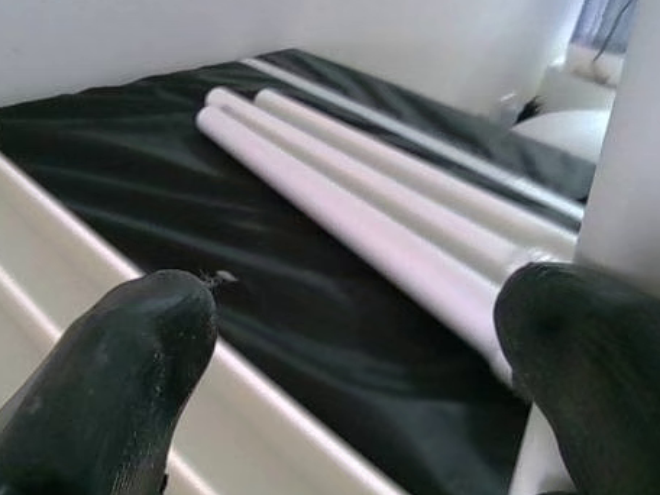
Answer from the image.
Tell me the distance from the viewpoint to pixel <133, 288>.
Pixel <133, 288> sits about 9 cm away.

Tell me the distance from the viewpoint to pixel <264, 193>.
Pixel <264, 193> sits about 45 cm away.

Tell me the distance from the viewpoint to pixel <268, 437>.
Pixel <268, 437> sits about 24 cm away.

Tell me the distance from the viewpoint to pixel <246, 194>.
Pixel <246, 194> sits about 45 cm away.

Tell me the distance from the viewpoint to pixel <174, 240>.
Pixel <174, 240> sits about 39 cm away.

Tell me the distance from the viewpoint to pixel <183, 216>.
Pixel <183, 216> sits about 42 cm away.

